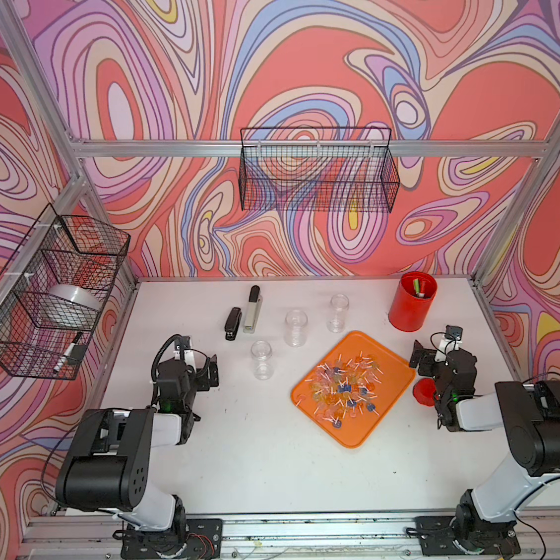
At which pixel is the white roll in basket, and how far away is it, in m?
(62, 304), 0.711 m
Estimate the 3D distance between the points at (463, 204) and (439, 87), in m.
0.35
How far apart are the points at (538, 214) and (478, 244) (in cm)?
20.3
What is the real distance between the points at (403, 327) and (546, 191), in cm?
50.8
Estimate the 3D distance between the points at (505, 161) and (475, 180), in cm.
7.9
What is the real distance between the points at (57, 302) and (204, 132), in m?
0.53
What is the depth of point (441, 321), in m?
1.10
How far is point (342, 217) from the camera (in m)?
1.10
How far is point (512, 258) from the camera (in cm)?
109.5
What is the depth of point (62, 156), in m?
0.90
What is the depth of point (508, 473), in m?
0.56
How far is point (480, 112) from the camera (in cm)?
87.4
